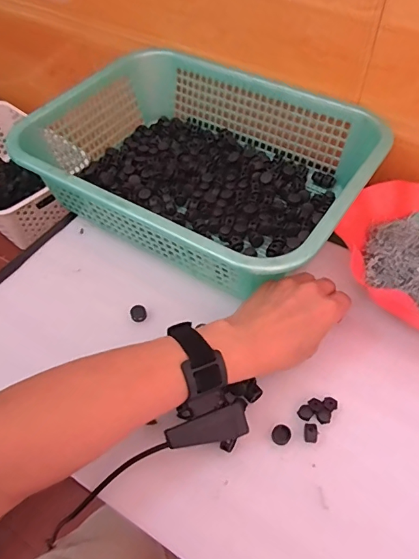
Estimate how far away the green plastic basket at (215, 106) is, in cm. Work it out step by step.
Edges: (31, 112), (312, 258)
Physical size ≈ 39.4 cm
Apparent size = sqrt((312 - 31)^2 + (258 - 112)^2) = 317 px
Focal length ≈ 440 px
Depth = focal length * physical size / apparent size = 440 * 39.4 / 317 = 54.7 cm
